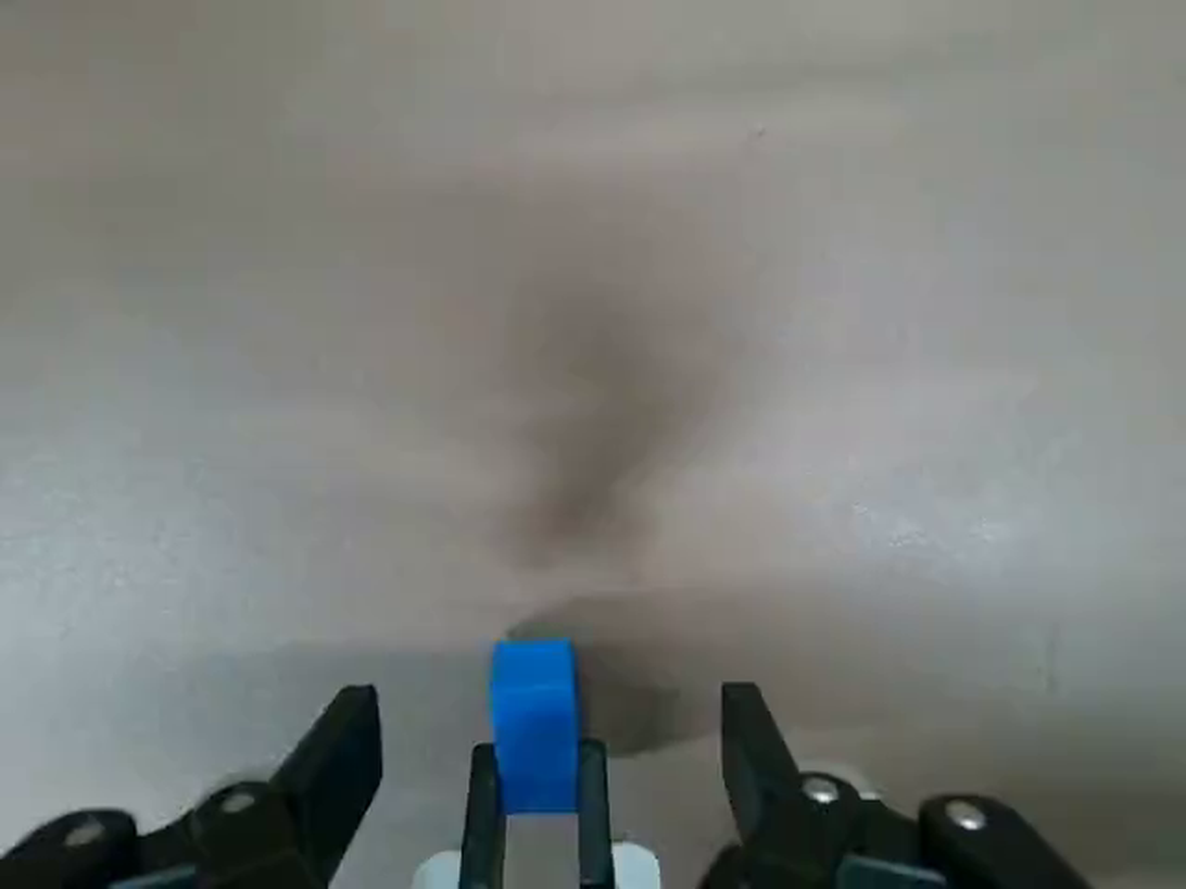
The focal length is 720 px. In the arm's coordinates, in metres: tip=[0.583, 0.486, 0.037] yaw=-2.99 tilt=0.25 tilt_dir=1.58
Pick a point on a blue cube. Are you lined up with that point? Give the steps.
Blue cube: pixel (534, 713)
Where the gripper would land: (556, 698)
Gap right in the image: about -0.005 m
Gap up in the image: about 0.000 m
Image right, in the arm's axes = (cos(yaw), sin(yaw)) = (cos(-2.99), sin(-2.99)) = (-0.989, -0.151)
Image up, in the arm's axes = (-sin(yaw), cos(yaw)) = (0.151, -0.989)
Move = gap right * image right + gap up * image up = -0.005 * (-0.989, -0.151) + 0.000 * (0.151, -0.989) = (0.005, 0.001) m
Target = tip + move = (0.583, 0.486) + (0.005, 0.001) = (0.588, 0.487) m
Distance to move = sqrt(0.005^2 + 0.001^2) = 0.005 m
Lined up (within 0.02 m)? 0.005 < 0.02, so yes
